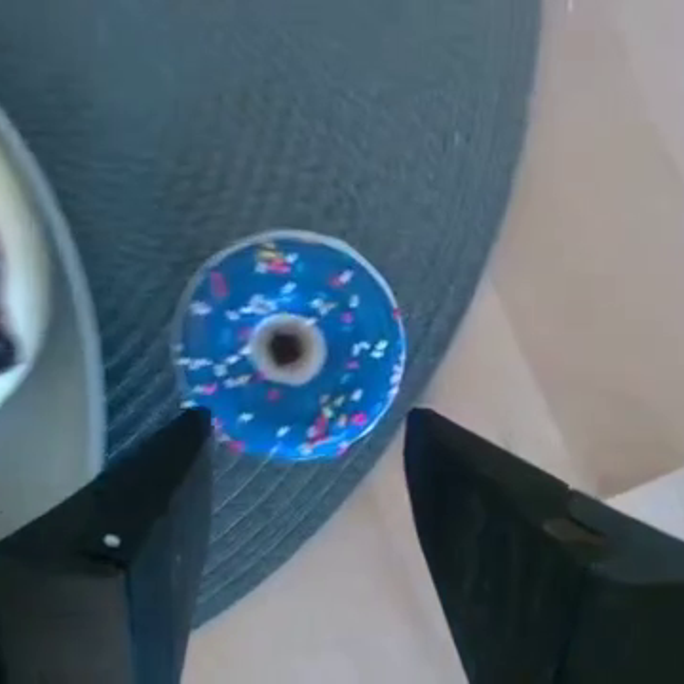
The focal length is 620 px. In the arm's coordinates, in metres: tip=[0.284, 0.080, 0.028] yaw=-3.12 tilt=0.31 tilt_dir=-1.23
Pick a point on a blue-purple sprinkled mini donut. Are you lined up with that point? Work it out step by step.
Blue-purple sprinkled mini donut: at (289, 348)
Spot straight below the gripper: (321, 426)
Gap right in the picture ≈ -0.007 m
Gap up in the picture ≈ 0.016 m
Picture right, in the arm's axes = (cos(yaw), sin(yaw)) = (cos(-3.12), sin(-3.12)) = (-1.000, -0.022)
Picture up, in the arm's axes = (-sin(yaw), cos(yaw)) = (0.022, -1.000)
Move = gap right · picture right + gap up · picture up = -0.007 · (-1.000, -0.022) + 0.016 · (0.022, -1.000) = (0.007, -0.016) m
Target = tip + move = (0.284, 0.080) + (0.007, -0.016) = (0.291, 0.064) m
Distance to move = √(0.007² + (-0.016)²) = 0.017 m
Lined up (within 0.02 m)? 0.017 < 0.02, so yes
